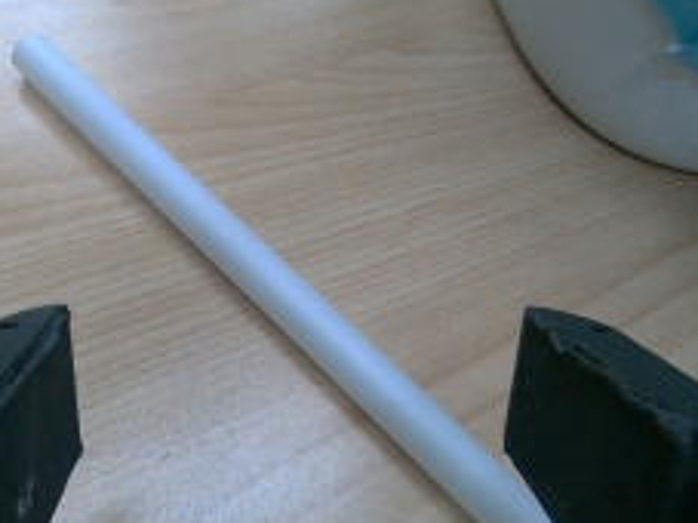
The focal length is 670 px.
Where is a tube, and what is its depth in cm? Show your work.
Location: (324, 321)
Endpoints: (359, 405), (395, 368)
Apparent span = √((395 − 359)² + (405 − 368)²) = 52 px
Physical span ≈ 1.1 cm
Distance from the camera = focal length × physical span / apparent span = 670 × 1.1 / 52 = 14.2 cm
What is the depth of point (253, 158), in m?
0.184
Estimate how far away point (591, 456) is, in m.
0.086
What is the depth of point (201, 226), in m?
0.162
